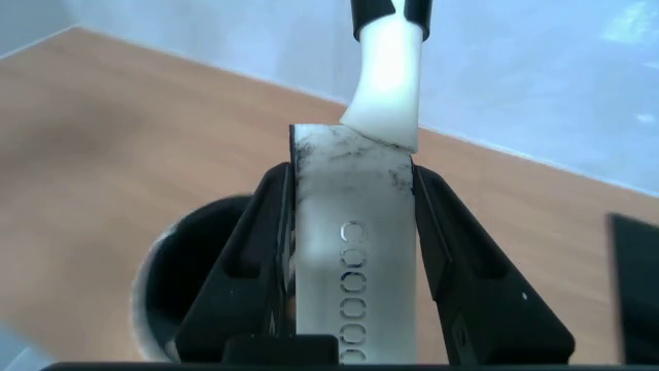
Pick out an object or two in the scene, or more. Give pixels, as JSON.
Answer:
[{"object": "blade", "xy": [354, 257]}]

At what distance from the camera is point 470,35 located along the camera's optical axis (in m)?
0.516

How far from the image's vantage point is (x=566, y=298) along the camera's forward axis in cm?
46.6

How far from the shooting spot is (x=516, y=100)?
0.552 meters

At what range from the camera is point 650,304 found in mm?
461

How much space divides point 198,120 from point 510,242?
0.651 m

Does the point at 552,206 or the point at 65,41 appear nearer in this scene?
the point at 552,206

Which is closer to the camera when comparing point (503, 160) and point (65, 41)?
point (503, 160)

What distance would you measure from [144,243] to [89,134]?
344mm

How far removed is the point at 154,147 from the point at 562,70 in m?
0.723

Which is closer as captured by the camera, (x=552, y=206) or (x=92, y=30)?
(x=552, y=206)

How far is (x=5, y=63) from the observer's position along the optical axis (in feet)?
2.614

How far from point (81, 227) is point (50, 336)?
17.3cm

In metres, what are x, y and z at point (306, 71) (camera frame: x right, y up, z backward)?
(-0.047, 0.243, -0.714)

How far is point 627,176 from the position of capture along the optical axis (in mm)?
557

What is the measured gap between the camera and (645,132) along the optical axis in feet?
1.639

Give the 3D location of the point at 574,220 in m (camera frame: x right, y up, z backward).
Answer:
(0.413, -0.058, -0.556)

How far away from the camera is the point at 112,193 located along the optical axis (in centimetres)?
57.9
